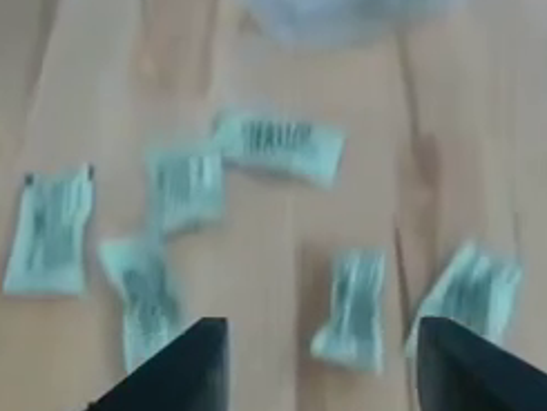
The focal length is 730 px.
Q: What is the depth separation between point (251, 345) and point (409, 103), the farther of the two? (Unit: cm)
A: about 7.7 cm
Q: What's the distance from my viewpoint to point (318, 130)? (Unit: cm)
A: about 34.8 cm
Q: What's the camera depth reading for point (5, 284)? (Unit: cm)
A: about 29.8 cm
Q: is the camera less than 20 cm away from point (327, 273)
A: nope
Q: Estimate the camera's range to point (474, 293). (Unit: cm)
A: about 30.1 cm
Q: How far is point (117, 224) from me, looking through this camera? (Unit: cm)
A: about 31.7 cm
Q: How far apart, point to point, are point (251, 345) and point (5, 284)? (Unit: cm)
A: about 10.5 cm
